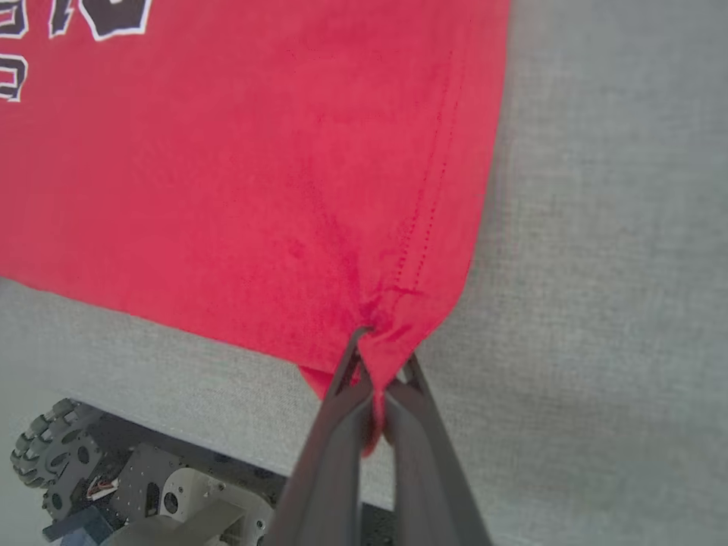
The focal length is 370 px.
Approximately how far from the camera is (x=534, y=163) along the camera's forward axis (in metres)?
0.122

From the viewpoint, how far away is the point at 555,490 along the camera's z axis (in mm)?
116

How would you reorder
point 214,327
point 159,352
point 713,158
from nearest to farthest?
point 713,158, point 214,327, point 159,352

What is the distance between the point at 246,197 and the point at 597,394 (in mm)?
144

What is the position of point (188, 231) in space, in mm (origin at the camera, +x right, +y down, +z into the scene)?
(-75, -17, 161)

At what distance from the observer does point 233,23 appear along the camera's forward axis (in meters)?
0.155

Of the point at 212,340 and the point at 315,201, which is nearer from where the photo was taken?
the point at 315,201

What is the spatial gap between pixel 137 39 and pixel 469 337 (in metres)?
0.190

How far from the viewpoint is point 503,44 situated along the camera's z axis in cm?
12.2

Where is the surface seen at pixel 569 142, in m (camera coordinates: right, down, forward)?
(0.064, -0.041, 0.119)

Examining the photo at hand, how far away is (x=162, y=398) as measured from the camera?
0.180 m

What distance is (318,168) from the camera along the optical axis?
0.139 meters

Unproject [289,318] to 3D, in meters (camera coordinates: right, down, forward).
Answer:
(-0.029, 0.018, 0.145)

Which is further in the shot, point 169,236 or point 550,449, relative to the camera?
point 169,236

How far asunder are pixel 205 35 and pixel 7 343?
0.223 metres

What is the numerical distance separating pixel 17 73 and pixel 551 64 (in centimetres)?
25.4

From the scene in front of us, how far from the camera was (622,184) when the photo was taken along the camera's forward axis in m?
0.113

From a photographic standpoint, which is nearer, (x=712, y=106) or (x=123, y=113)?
(x=712, y=106)

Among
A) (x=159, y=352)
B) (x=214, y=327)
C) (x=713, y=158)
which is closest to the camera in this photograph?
(x=713, y=158)

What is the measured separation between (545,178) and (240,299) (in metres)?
0.120

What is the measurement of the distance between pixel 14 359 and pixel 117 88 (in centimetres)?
17.9

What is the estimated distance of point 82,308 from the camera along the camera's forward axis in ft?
0.670

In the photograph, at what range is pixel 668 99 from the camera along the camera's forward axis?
11.0 cm
